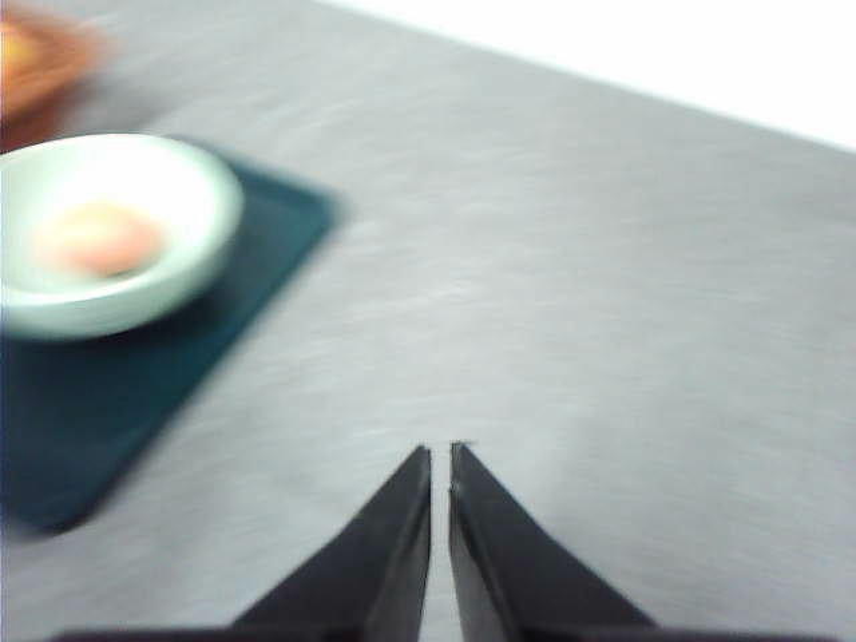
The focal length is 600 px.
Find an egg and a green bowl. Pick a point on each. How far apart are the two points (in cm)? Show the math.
Egg: at (104, 240), depth ≈ 35.6 cm
Green bowl: at (174, 181), depth ≈ 34.9 cm
Gap in the image plane ≈ 5.5 cm
Depth gap = 35.6 − 34.9 = 0.7 cm
Straight-line distance = √(gap in the image plane² + depth gap²) = √(5.5² + 0.7²) = 5.5 cm
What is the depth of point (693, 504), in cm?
32.0
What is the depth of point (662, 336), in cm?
40.4
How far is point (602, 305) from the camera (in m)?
0.416
